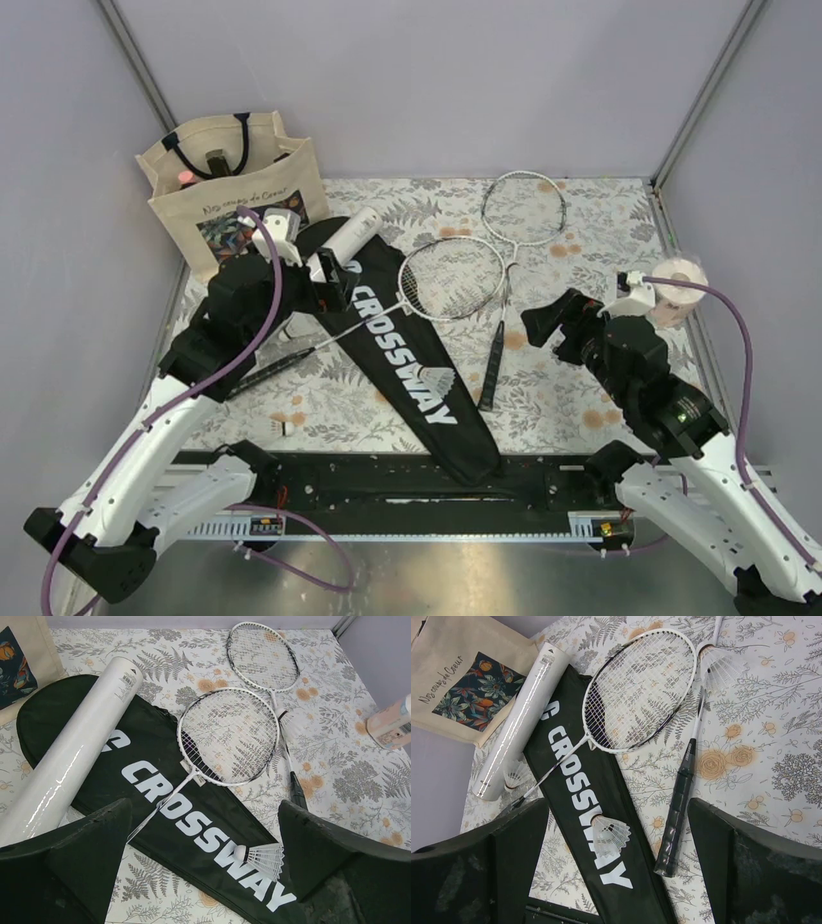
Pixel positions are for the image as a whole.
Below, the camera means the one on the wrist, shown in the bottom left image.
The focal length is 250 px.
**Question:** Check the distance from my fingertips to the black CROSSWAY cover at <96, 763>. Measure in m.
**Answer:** Approximately 0.333 meters.

